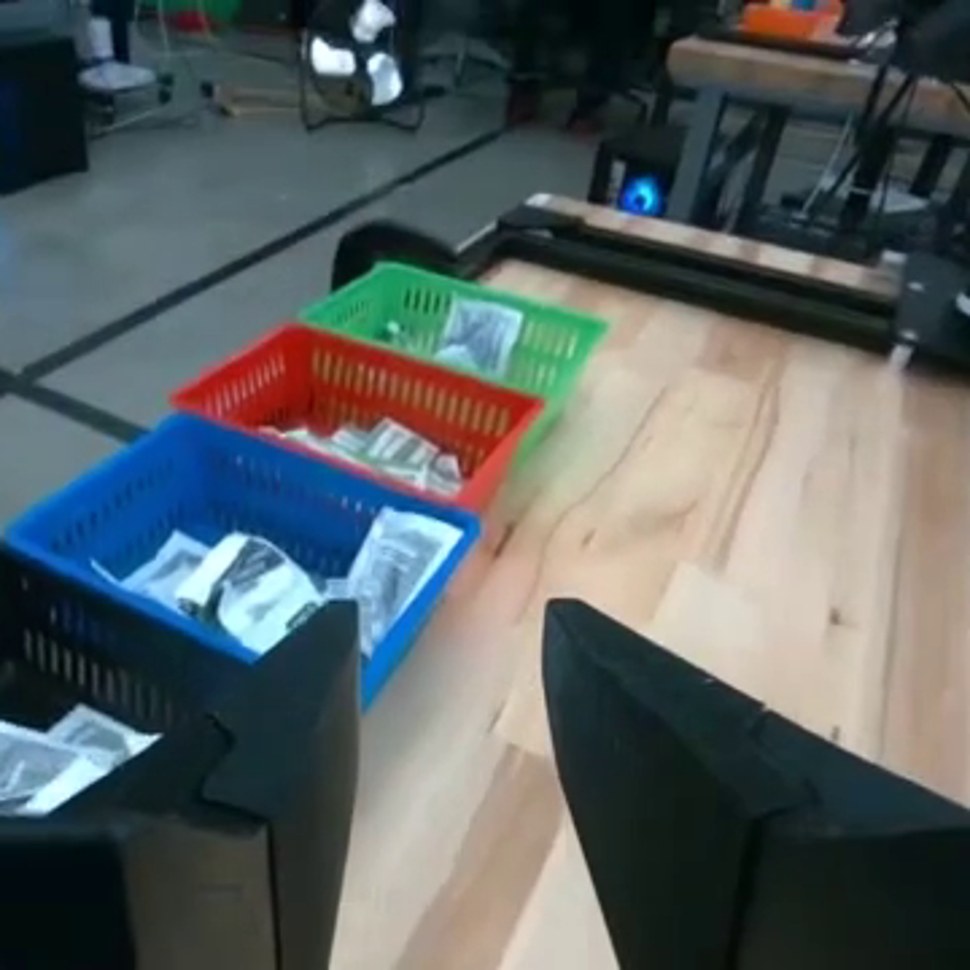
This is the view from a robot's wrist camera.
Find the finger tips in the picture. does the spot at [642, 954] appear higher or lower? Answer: Lower.
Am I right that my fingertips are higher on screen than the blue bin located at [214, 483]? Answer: No.
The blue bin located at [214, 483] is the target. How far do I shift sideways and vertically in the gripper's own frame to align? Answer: 88 mm left; 81 mm down.
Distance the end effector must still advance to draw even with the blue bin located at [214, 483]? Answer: 294 mm.
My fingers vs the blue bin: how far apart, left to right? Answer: 88 mm left.
